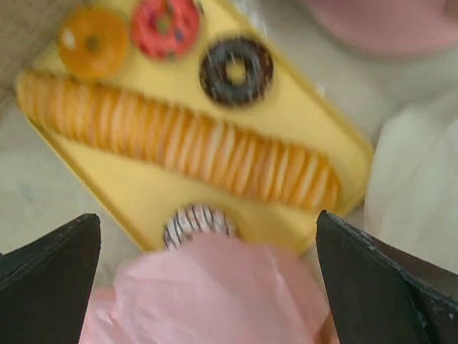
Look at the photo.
* **the yellow tray located at <133, 199> left/right from fingers:** 3 inches to the left.
* **TCP approach distance the yellow tray located at <133, 199>:** 6 inches.
